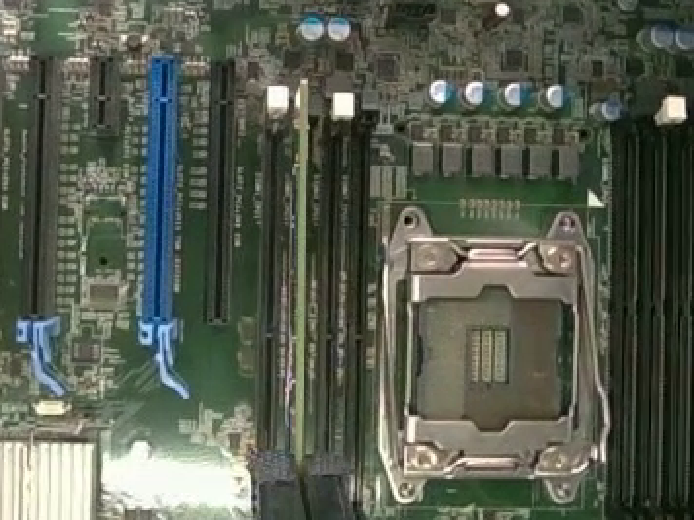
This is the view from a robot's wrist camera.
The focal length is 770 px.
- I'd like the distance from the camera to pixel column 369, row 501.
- 280 mm
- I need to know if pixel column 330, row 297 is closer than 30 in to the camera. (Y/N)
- Y
